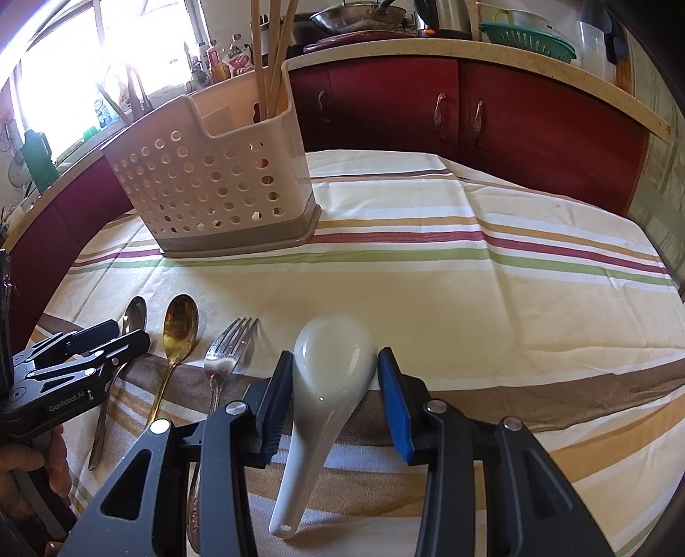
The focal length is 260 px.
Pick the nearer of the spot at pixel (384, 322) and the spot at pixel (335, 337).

spot at pixel (335, 337)

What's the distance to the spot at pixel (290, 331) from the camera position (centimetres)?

16.0

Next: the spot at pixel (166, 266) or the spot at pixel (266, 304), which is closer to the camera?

spot at pixel (266, 304)

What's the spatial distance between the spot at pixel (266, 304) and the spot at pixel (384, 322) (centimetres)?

8.2

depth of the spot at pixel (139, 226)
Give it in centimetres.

33.1

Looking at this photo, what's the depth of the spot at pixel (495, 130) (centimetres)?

35.3

